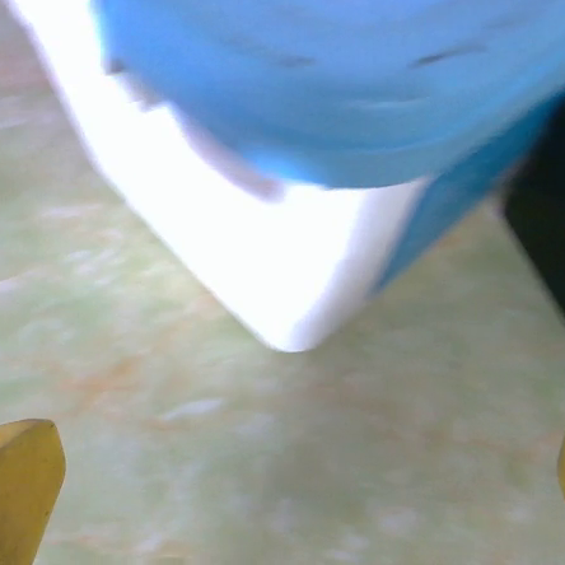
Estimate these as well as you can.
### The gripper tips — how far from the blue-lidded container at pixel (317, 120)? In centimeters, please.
about 5.4 centimetres

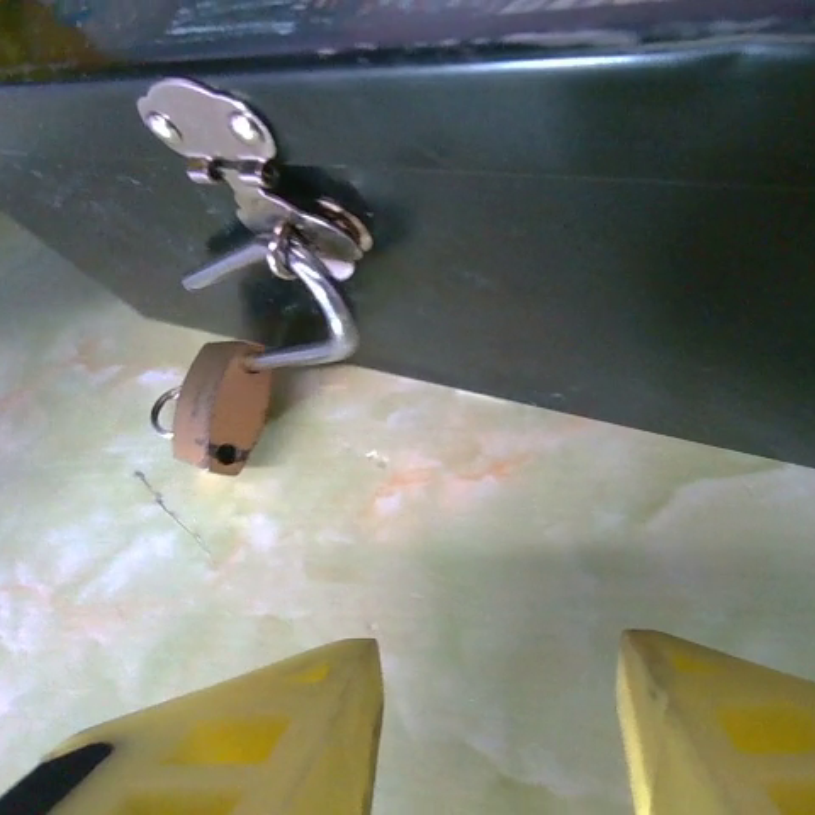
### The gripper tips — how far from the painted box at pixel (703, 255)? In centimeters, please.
about 6.1 centimetres

